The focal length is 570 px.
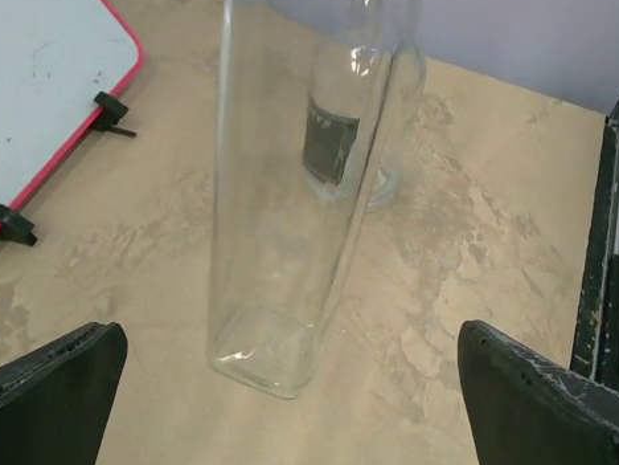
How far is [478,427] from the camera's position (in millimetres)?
129

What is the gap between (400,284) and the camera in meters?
0.485

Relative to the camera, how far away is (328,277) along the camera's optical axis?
48.0cm

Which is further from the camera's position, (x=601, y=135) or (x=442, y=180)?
(x=601, y=135)

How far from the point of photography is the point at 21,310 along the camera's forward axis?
0.441 metres

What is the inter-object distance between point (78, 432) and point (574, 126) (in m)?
0.649

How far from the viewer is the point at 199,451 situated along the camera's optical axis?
0.386 metres

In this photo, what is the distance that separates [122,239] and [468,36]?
18.84 inches

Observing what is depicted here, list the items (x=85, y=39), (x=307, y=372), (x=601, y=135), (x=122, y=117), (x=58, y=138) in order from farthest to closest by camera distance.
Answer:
(x=601, y=135) > (x=122, y=117) > (x=85, y=39) > (x=58, y=138) > (x=307, y=372)

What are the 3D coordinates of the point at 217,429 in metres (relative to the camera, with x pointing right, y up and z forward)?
(-0.064, -0.138, 0.395)

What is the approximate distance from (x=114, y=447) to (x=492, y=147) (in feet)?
1.518

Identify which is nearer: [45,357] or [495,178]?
[45,357]

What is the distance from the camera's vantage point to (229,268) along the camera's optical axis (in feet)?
1.577

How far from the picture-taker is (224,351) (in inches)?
17.05

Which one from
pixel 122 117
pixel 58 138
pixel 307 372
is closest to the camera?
pixel 307 372

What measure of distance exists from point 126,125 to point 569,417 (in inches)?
22.18

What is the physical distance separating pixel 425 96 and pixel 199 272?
0.345 meters

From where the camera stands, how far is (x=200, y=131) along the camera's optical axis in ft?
1.917

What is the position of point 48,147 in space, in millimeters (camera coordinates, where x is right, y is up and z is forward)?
(-229, 74, 501)

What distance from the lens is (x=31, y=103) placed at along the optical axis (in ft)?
1.619

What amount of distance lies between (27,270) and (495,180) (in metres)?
0.441

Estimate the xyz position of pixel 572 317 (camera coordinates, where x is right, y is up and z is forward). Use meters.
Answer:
(0.224, -0.072, 0.479)

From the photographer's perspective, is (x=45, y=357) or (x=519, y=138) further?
(x=519, y=138)
